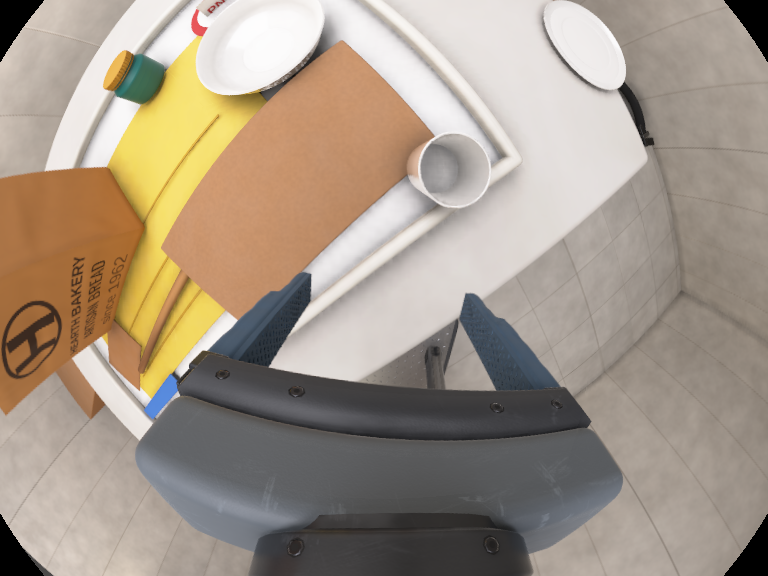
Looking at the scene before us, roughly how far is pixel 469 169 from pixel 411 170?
6.4 cm

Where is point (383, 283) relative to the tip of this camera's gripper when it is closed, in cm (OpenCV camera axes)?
(-0.4, -1.3, 14.8)

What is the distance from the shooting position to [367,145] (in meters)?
0.27

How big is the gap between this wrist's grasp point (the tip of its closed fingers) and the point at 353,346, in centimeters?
20.3

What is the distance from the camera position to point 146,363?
0.38 m

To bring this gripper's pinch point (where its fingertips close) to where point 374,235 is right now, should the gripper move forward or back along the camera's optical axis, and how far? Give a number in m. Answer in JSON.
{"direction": "forward", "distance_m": 0.114}

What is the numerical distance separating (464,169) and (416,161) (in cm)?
7.6

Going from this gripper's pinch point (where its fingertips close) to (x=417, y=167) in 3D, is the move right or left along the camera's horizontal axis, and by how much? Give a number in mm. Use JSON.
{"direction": "right", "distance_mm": 27}

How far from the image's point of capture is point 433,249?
0.34m

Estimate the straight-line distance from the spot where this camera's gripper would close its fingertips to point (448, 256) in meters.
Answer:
0.17

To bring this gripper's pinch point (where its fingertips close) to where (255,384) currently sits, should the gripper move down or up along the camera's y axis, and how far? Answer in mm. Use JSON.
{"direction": "down", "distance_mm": 20}

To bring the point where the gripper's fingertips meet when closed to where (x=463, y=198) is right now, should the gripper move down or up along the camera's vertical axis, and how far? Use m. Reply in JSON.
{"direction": "up", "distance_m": 0.097}

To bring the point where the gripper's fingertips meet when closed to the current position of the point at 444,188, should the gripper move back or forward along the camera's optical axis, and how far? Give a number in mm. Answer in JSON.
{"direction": "forward", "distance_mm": 85}

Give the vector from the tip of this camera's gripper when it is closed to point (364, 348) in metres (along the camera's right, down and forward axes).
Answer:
(-0.032, 0.082, 0.182)

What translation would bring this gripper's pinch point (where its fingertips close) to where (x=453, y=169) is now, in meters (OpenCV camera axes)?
(0.078, -0.145, 0.076)

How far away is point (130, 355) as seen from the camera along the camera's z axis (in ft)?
1.27

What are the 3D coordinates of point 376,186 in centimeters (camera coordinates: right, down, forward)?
(-0.9, -11.7, 29.3)

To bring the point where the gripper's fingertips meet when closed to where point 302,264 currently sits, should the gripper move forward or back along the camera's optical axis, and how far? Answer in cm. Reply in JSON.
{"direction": "forward", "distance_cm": 11.5}

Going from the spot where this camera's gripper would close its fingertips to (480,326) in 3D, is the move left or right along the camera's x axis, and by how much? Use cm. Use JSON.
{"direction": "right", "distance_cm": 6.0}

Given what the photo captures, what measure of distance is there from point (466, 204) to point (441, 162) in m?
0.08
